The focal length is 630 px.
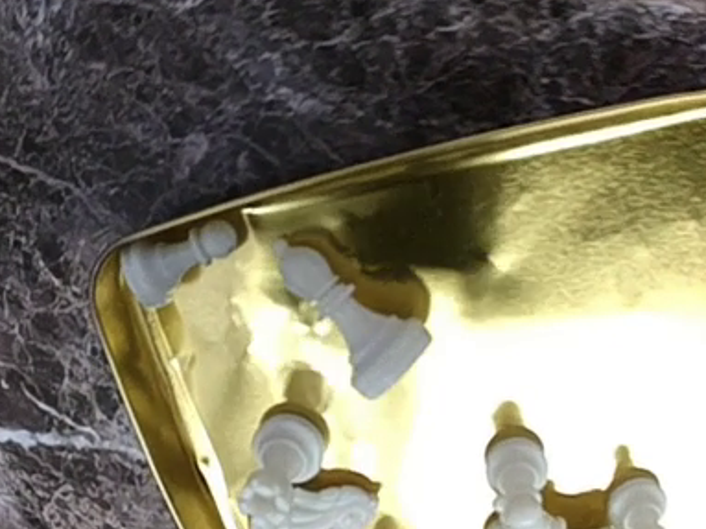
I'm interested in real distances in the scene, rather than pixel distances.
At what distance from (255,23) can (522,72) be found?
0.183ft

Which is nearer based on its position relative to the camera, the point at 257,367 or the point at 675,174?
the point at 675,174

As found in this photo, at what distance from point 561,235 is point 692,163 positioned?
0.032 metres

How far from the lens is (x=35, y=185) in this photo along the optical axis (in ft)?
0.469

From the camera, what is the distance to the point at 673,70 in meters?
0.115

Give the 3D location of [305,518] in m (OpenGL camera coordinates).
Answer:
(-0.012, -0.061, -0.144)

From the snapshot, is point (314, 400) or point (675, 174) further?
point (314, 400)

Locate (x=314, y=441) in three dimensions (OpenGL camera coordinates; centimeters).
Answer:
(-0.9, -4.1, -14.4)

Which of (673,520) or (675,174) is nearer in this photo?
(675,174)

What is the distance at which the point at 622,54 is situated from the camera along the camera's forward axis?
11.6 cm

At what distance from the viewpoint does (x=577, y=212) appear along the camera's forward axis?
0.125 meters

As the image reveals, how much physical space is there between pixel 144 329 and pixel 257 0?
0.077 metres

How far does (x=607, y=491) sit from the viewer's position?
141mm

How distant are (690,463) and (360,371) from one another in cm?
8.7

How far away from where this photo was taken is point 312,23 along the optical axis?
0.404 ft

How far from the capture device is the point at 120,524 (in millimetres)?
170

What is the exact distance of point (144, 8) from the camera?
127mm

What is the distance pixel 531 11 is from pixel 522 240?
0.154 feet

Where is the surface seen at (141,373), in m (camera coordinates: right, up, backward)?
(-0.049, -0.025, -0.140)

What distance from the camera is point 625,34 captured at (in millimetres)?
114

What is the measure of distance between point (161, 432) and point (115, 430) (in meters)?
0.025
